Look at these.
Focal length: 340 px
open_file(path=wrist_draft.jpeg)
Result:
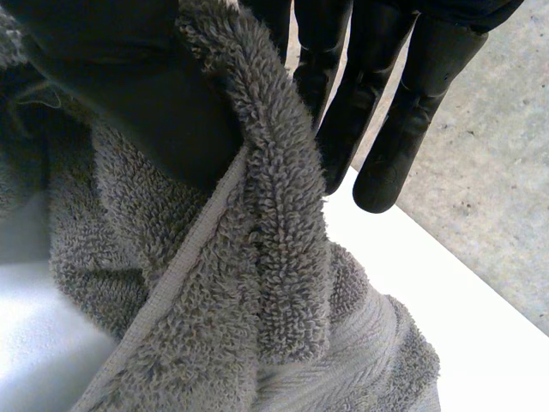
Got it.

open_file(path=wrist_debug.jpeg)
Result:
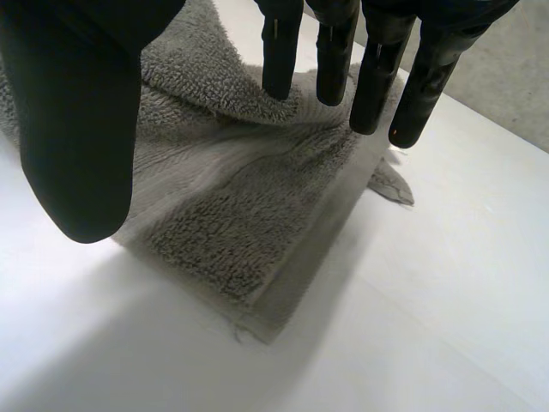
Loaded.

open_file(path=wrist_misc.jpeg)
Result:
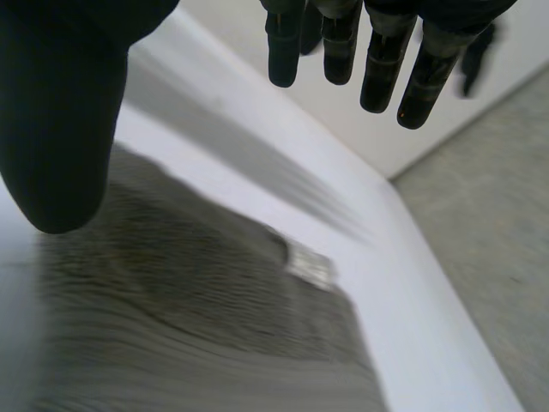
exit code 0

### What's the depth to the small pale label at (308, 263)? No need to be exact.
Approximately 12 in

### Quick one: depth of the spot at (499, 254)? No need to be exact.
Approximately 25 in

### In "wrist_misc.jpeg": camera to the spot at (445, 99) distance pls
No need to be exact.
Approximately 29 in

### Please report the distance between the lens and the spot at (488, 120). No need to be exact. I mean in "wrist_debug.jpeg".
Approximately 22 in

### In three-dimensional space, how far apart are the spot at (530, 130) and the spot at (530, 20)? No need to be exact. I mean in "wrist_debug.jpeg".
Approximately 7 in

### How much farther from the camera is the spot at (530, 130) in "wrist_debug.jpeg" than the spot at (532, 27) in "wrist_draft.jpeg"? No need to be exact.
3 in

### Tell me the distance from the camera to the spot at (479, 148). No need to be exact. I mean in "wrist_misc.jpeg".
Approximately 29 in

